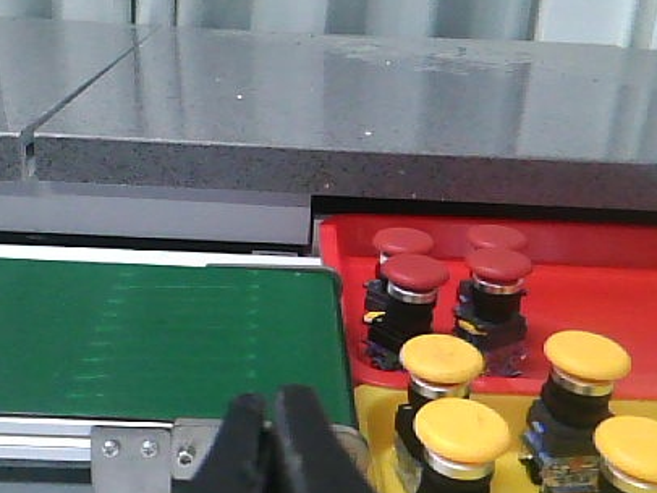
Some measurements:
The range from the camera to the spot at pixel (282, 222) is 64.6 cm.
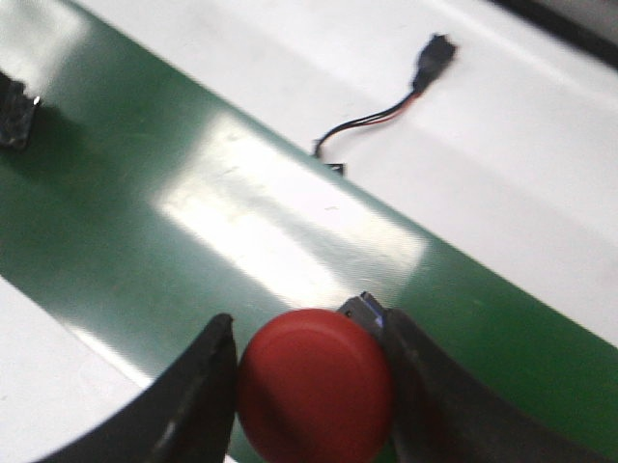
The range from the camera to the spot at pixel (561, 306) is 29.8 cm.
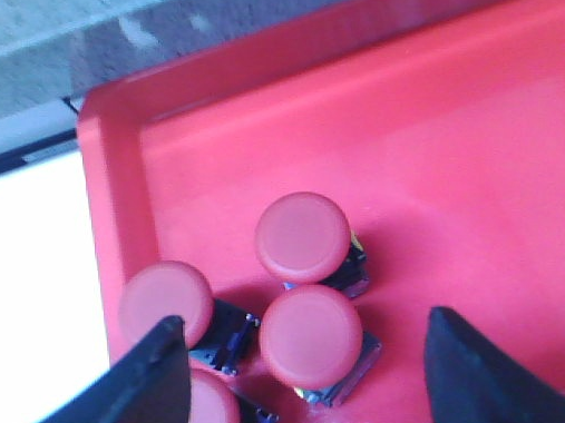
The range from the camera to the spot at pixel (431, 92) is 31.0 cm.
